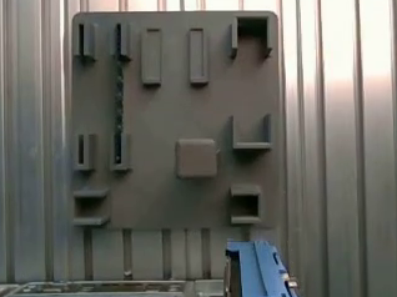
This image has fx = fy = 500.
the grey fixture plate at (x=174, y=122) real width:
8 inches
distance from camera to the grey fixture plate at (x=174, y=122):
19 inches
